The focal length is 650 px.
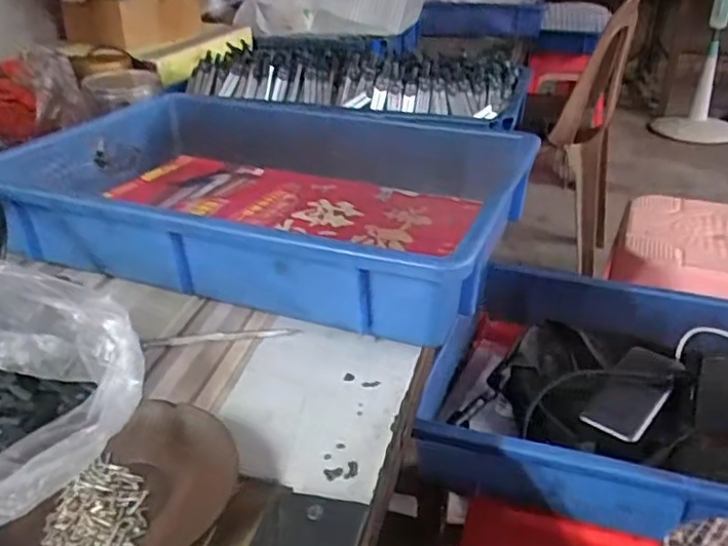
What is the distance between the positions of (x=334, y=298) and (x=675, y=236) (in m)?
0.718

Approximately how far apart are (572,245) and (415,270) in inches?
72.32

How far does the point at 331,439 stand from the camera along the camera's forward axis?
376 mm

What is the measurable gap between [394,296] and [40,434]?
0.218 m

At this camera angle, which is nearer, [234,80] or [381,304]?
[381,304]

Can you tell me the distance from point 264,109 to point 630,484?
530mm

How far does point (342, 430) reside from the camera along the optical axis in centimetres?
38.5

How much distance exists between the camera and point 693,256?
93.6 cm

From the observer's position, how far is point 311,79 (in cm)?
79.6

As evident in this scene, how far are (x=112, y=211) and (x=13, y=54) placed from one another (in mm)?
508

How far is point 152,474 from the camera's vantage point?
1.124 feet

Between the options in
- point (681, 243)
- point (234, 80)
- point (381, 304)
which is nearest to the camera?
point (381, 304)

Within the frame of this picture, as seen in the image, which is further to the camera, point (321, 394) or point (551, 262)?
point (551, 262)

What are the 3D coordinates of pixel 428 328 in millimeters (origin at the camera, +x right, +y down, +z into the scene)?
(44, 38, 436)

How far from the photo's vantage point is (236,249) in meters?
0.463

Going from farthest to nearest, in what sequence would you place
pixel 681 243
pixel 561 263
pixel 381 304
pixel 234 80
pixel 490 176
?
pixel 561 263, pixel 681 243, pixel 234 80, pixel 490 176, pixel 381 304

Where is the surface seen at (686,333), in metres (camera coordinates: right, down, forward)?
(0.337, 0.063, 0.667)

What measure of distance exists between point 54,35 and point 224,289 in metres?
0.634

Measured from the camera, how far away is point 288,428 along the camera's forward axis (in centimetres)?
38.6

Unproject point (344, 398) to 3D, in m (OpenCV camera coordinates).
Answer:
(-0.012, 0.079, 0.409)

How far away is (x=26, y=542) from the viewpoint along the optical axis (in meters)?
0.303

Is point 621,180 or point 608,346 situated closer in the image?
point 608,346

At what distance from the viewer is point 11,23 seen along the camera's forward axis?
860 mm
